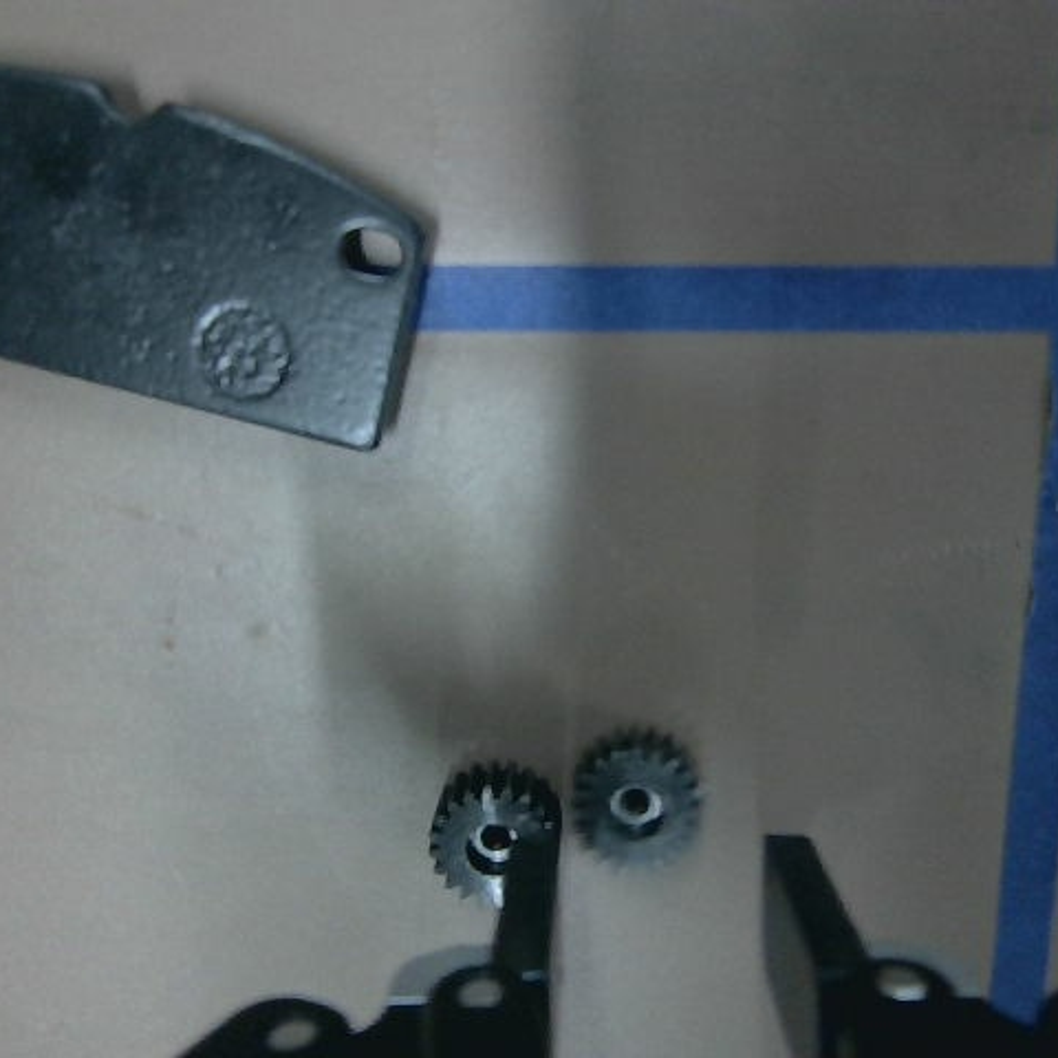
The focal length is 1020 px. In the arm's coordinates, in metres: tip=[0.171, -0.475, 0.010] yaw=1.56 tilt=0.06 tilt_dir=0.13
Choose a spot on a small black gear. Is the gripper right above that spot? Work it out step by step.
Small black gear: pixel (635, 781)
Going straight down, the gripper lands at: (653, 850)
Gap right in the picture ≈ -0.003 m
Gap up in the picture ≈ 0.014 m
Picture right, in the arm's axes = (cos(yaw), sin(yaw)) = (cos(1.56), sin(1.56)) = (0.011, 1.000)
Picture up, in the arm's axes = (-sin(yaw), cos(yaw)) = (-1.000, 0.011)
Move = gap right × picture right + gap up × picture up = -0.003 × (0.011, 1.000) + 0.014 × (-1.000, 0.011) = (-0.014, -0.003) m
Target = tip + move = (0.171, -0.475) + (-0.014, -0.003) = (0.157, -0.478) m
Length of the move = √((-0.014)² + (-0.003)²) = 0.014 m
Lined up (within 0.02 m)? 0.014 < 0.02, so yes
